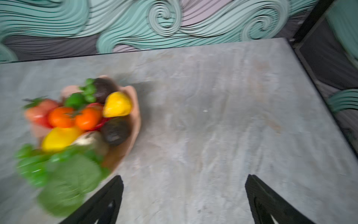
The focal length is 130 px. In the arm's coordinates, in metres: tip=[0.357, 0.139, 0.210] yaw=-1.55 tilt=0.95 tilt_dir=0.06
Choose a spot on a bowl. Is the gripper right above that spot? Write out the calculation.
Bowl: at (136, 114)
Going straight down, the gripper lands at: (187, 181)
Gap right in the image ≈ -0.117 m
Gap up in the image ≈ 0.131 m
Image right, in the arm's axes = (cos(yaw), sin(yaw)) = (cos(-1.55), sin(-1.55)) = (0.021, -1.000)
Image up, in the arm's axes = (-sin(yaw), cos(yaw)) = (1.000, 0.021)
Move = gap right * image right + gap up * image up = -0.117 * (0.021, -1.000) + 0.131 * (1.000, 0.021) = (0.129, 0.120) m
Goal = tip + move = (0.357, 0.139) + (0.129, 0.120) = (0.486, 0.259) m
Distance to move = sqrt(0.129^2 + 0.120^2) = 0.176 m
Lined up (within 0.02 m)? 0.176 >= 0.02, so no
